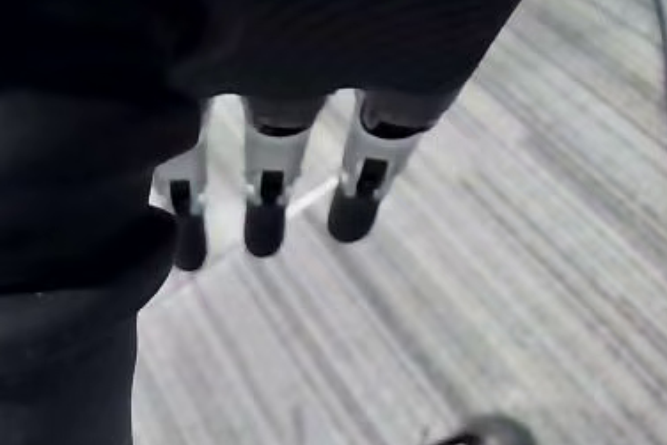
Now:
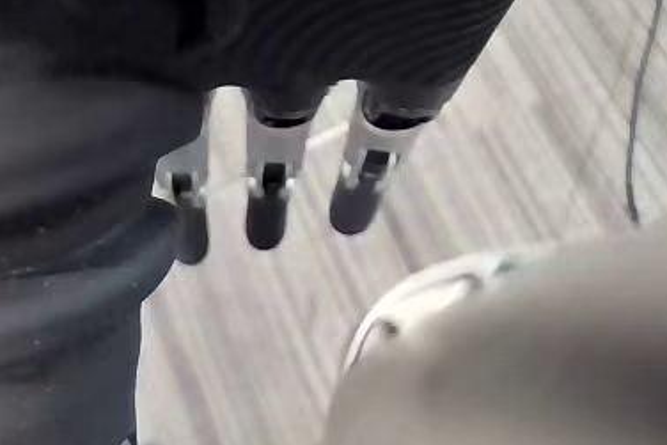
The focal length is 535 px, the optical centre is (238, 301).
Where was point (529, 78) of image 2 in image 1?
[509, 112]
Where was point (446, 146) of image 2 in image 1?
[424, 203]
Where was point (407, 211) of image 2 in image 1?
[396, 289]
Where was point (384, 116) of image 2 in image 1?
on the gripper
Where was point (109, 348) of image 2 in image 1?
on the gripper
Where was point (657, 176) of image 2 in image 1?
out of view
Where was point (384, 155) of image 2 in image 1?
on the gripper
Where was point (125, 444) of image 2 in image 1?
on the gripper
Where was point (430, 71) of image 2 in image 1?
on the gripper
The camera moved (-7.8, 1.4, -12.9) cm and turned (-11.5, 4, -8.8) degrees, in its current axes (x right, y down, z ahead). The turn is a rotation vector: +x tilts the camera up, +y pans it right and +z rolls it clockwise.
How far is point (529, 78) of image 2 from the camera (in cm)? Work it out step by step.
Match in image 1: (509, 112)
Lens distortion: small
Corrected for the turn = (509, 112) rotated by (11.5, -4, 8.8) degrees = (520, 36)
Shift in y = 36 - 78 = -42 px
Pixels from centre = 36 - 301 = -265 px
Depth = (focal length * move down - pixels from centre * move ahead) / shift = (535 * 1.4 - (-265) * (-12.9)) / (-42) = (749 - 3418.5) / (-42) = -2669.5 / (-42) = 63.6 cm
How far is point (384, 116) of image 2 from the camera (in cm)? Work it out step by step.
Match in image 1: it moves with the camera, so can't triangulate
Depth by eye: about 12.3 cm
